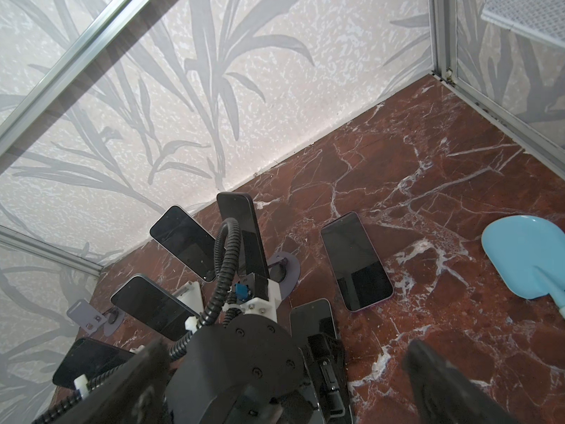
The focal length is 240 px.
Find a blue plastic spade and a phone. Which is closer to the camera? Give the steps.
Blue plastic spade: pixel (538, 261), depth ≈ 25.5 cm
Phone: pixel (361, 277), depth ≈ 35.1 cm
Depths: 25.5 < 35.1
Answer: blue plastic spade
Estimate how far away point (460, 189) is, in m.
0.350
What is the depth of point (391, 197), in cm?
40.1
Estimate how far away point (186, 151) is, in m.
0.610
